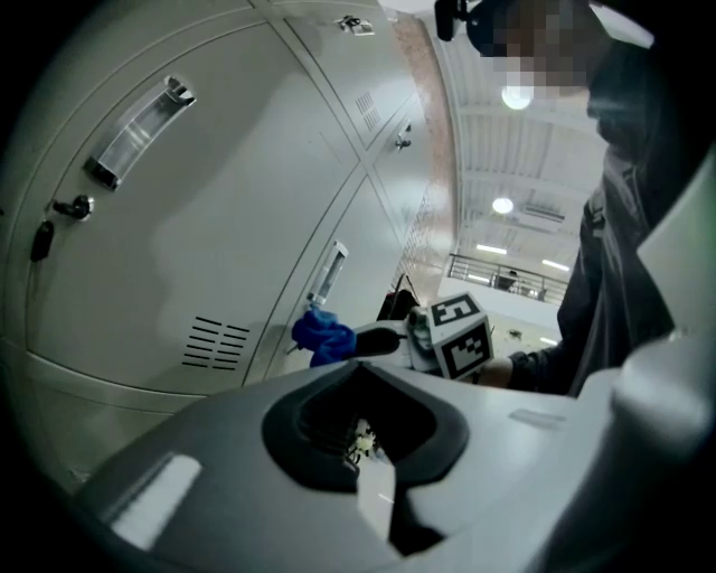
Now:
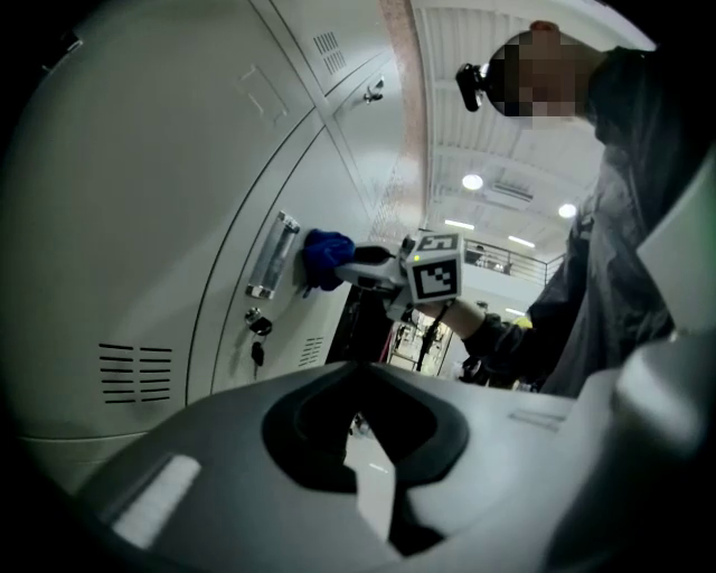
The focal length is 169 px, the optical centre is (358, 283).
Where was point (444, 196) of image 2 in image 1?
[475, 220]
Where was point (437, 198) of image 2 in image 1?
[468, 223]
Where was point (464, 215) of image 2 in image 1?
[496, 239]
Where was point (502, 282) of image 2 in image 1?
[537, 309]
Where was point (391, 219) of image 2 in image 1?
[421, 245]
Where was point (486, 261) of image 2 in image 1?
[519, 287]
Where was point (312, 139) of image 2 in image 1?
[358, 186]
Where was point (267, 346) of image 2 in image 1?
hidden
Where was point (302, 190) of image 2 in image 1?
[350, 225]
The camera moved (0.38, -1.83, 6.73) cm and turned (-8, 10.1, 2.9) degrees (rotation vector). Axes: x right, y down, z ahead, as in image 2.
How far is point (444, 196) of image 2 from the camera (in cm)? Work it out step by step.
In image 1: (475, 220)
Lens distortion: too large to triangulate
Depth ~ 396.4 cm
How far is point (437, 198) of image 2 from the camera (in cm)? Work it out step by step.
In image 1: (468, 223)
Lens distortion: too large to triangulate
Depth ~ 410.9 cm
